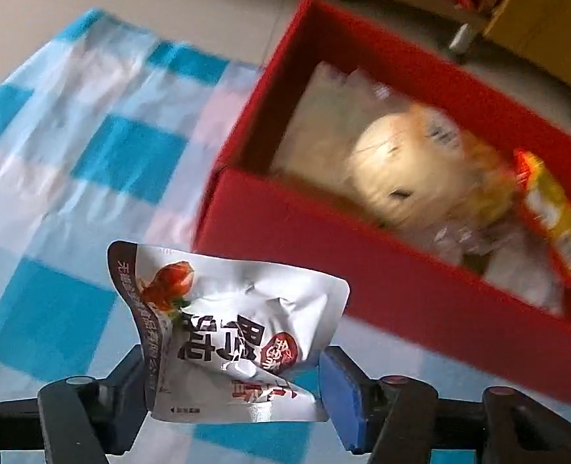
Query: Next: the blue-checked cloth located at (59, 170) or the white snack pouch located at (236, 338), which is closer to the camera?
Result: white snack pouch
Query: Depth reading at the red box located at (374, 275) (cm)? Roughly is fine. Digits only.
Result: 23
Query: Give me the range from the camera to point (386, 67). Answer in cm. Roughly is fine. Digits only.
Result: 33
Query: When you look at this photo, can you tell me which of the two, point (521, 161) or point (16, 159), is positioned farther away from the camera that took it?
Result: point (521, 161)
